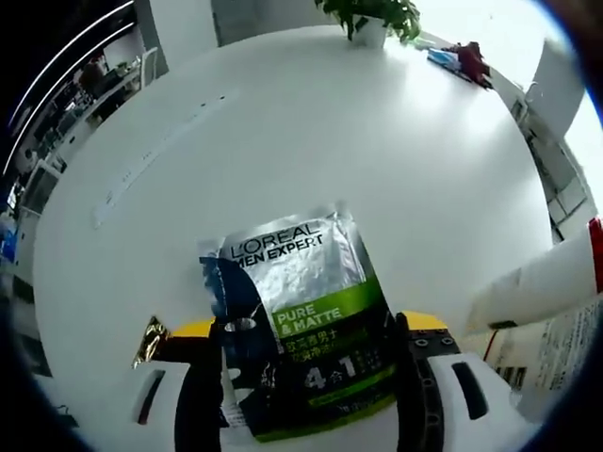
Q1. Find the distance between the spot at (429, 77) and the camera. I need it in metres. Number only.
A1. 0.334

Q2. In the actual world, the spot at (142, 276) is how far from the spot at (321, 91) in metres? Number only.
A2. 0.318

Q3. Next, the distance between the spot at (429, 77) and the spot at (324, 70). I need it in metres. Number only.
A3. 0.301

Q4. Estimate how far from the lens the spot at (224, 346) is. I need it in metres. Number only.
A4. 0.107

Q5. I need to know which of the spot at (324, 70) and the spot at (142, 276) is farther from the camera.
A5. spot at (324, 70)

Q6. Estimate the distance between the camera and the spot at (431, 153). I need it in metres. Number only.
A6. 0.187

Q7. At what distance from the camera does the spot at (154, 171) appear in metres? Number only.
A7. 0.186

